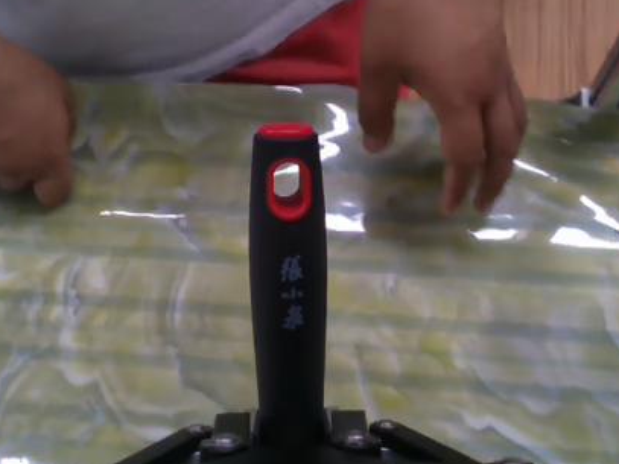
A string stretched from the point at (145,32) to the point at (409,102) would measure 212 millimeters.
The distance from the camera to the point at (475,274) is 493 millimeters.
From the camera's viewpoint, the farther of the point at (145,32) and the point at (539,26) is the point at (539,26).
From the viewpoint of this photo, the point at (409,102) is 545 millimeters away.
